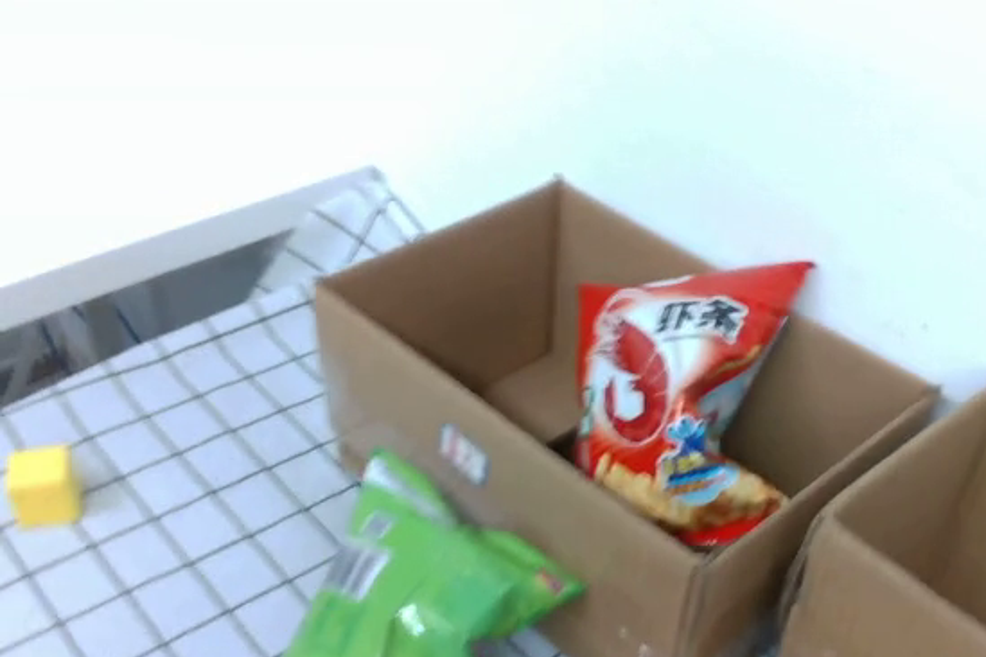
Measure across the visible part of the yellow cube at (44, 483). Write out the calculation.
Physical span ≈ 5.0 cm
Endpoints: (44, 446), (44, 526)
Span in pixels = 526 - 446 = 80 px
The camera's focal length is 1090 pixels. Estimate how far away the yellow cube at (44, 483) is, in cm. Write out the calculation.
Distance = focal length · physical span / span in pixels = 1090 · 5.0 / 80 = 68.1 cm
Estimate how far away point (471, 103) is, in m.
0.80
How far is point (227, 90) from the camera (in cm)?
88.7
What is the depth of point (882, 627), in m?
0.47
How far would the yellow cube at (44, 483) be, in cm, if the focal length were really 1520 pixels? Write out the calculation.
Distance = focal length · physical span / span in pixels = 1520 · 5.0 / 80 = 95.0 cm
